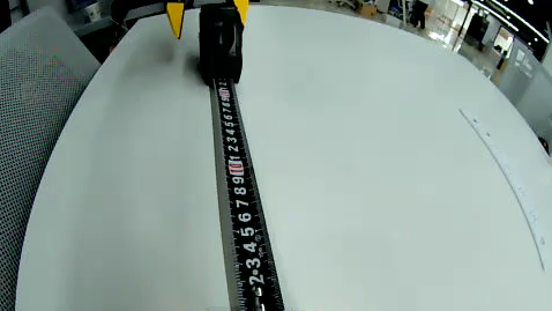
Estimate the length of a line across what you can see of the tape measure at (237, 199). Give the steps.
True size ≈ 2.6 cm
Endpoints: (220, 204), (259, 195)
Apparent size = √((259 - 220)² + (204 - 195)²) = 40 px
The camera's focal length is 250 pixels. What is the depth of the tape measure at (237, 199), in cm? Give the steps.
Depth = focal length · true size / apparent size = 250 · 2.6 / 40 = 16.2 cm
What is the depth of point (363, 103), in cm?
24.9
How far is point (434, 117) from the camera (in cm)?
25.9
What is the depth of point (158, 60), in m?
0.280
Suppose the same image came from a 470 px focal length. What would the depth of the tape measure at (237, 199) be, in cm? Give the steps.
Depth = focal length · true size / apparent size = 470 · 2.6 / 40 = 30.6 cm
